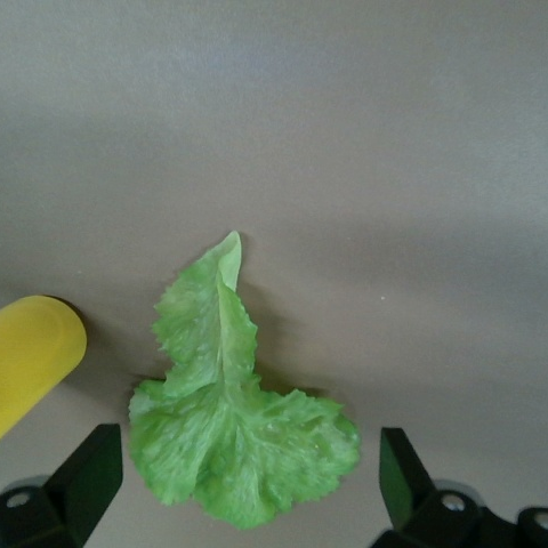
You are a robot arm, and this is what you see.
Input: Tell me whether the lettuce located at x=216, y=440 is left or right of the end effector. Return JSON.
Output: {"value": "left"}
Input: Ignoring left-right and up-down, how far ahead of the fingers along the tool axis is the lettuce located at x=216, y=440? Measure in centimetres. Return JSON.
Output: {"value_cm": 7.3}
